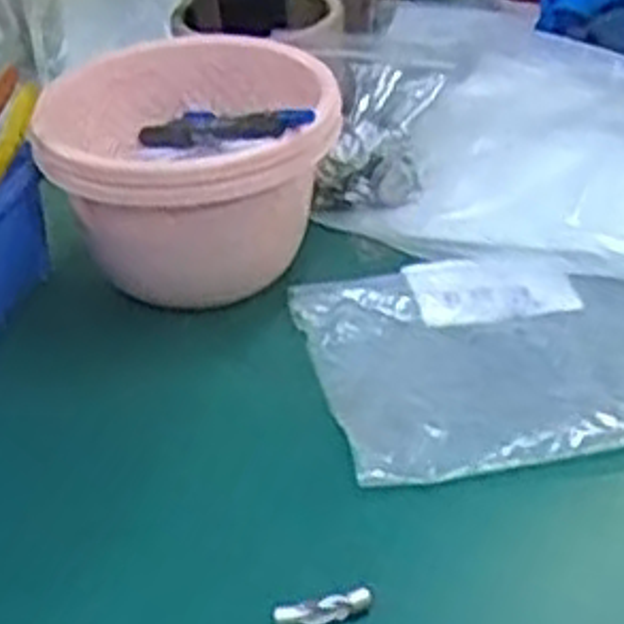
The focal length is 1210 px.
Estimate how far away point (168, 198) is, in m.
0.587
